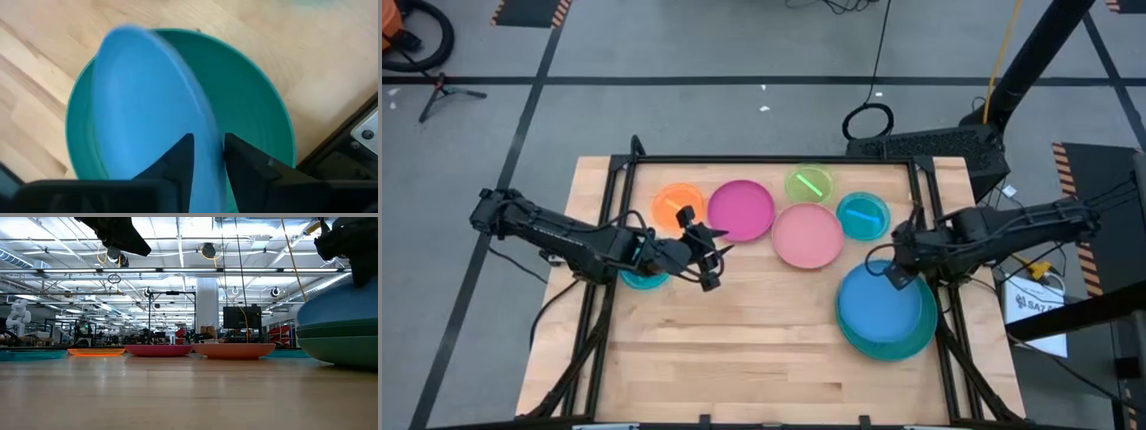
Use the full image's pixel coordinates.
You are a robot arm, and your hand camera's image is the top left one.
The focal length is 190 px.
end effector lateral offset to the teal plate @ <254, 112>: 5.7 cm right
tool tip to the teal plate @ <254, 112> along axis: 9.3 cm
